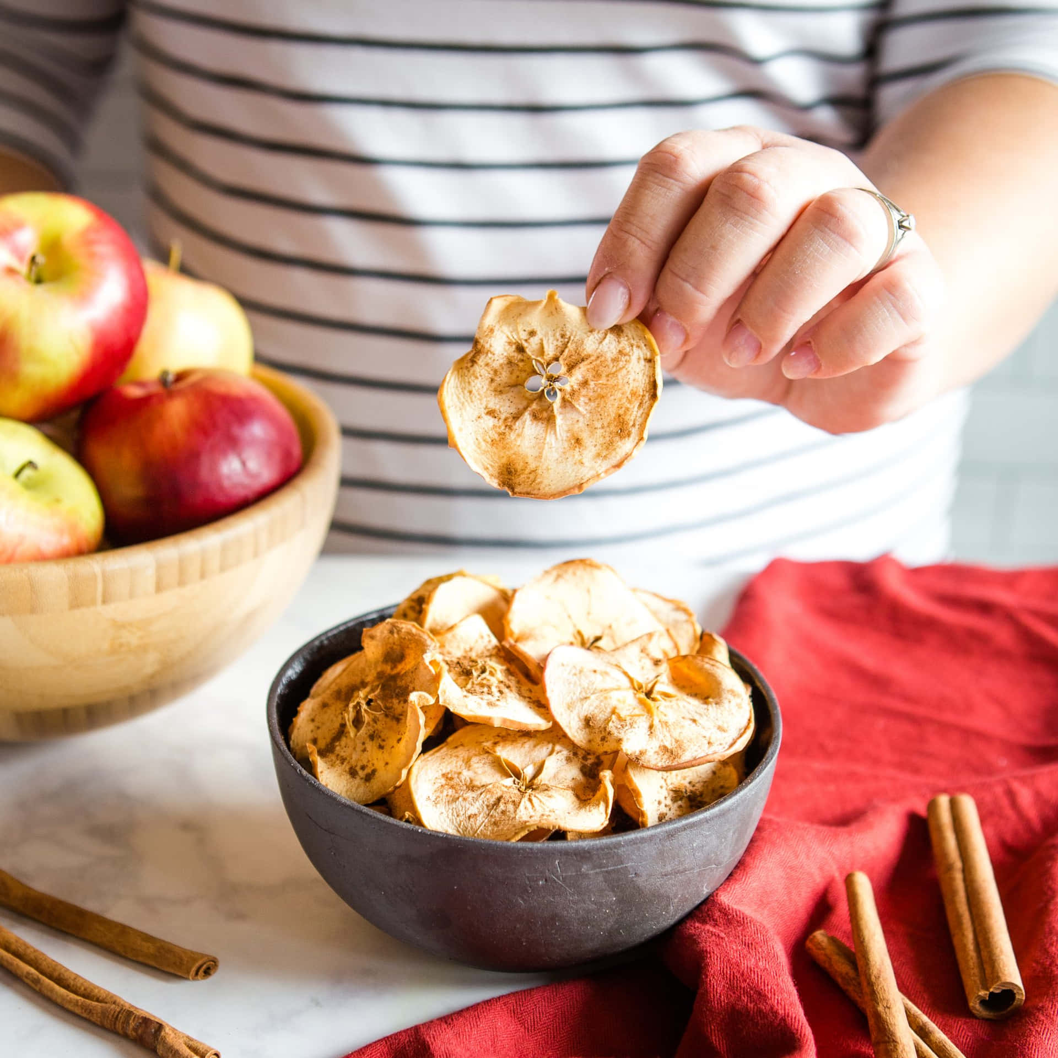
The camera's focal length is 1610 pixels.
Q: Looking at this photo, is the red apple at [185, 451] or the bowl of apple chips at [522, 766] farther from where the picture was taken?
(1) the red apple
(2) the bowl of apple chips
A: 1
Q: Would you say the dark ceramic bowl at [513, 875] sits under 23 inches away from the camera?
(1) No
(2) Yes
A: 2
Q: Let me know whether the dried apple chip at [549, 396] is farther from the camera than 47 inches.
(1) Yes
(2) No
A: 2
Q: whether the spot at [606, 748] is farther from the viewer than the yellow green apple at [188, 326]
(1) Yes
(2) No
A: 2
Q: Distance of the cinnamon stick at [973, 908] from the lens?
(1) 19.1 inches
(2) 39.8 inches
A: 1
Q: Need to know the nearer one: the spot at [373, 139] or the spot at [63, 254].
(1) the spot at [373, 139]
(2) the spot at [63, 254]
A: 2
